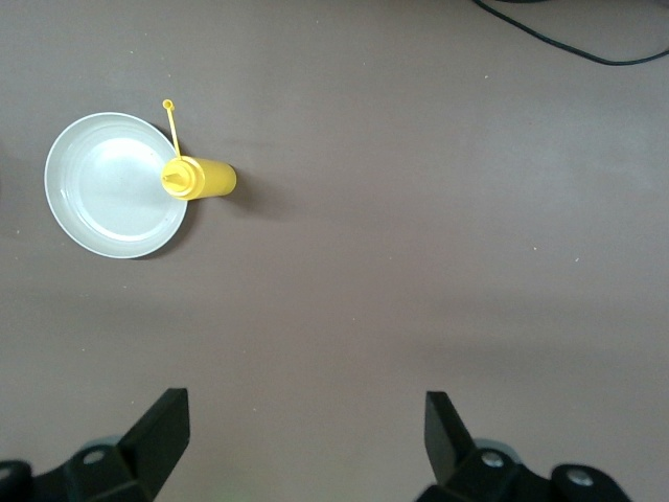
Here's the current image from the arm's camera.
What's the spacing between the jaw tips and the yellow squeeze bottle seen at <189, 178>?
Roughly 0.327 m.
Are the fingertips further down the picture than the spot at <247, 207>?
Yes.
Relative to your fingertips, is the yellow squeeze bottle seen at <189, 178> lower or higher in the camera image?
Higher.
